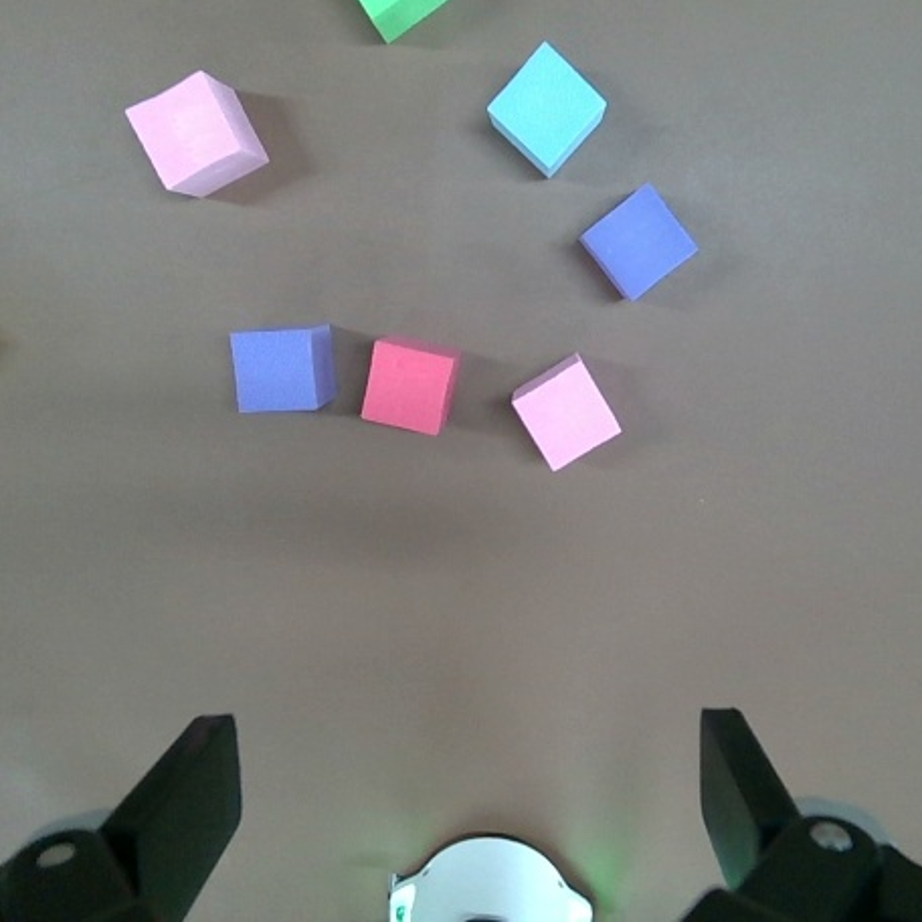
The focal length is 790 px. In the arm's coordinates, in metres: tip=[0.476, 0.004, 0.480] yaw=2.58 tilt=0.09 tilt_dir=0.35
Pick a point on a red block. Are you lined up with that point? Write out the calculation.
Red block: at (411, 375)
Going straight down, the gripper lands at: (534, 412)
Gap right in the image ≈ -0.090 m
Gap up in the image ≈ 0.028 m
Image right, in the arm's axes = (cos(yaw), sin(yaw)) = (cos(2.58), sin(2.58)) = (-0.846, 0.533)
Image up, in the arm's axes = (-sin(yaw), cos(yaw)) = (-0.533, -0.846)
Move = gap right * image right + gap up * image up = -0.090 * (-0.846, 0.533) + 0.028 * (-0.533, -0.846) = (0.061, -0.072) m
New position = tip + move = (0.476, 0.004) + (0.061, -0.072) = (0.537, -0.068) m
Length of the move = sqrt(0.061^2 + (-0.072)^2) = 0.094 m
Lined up (within 0.02 m)? 0.094 >= 0.02, so no
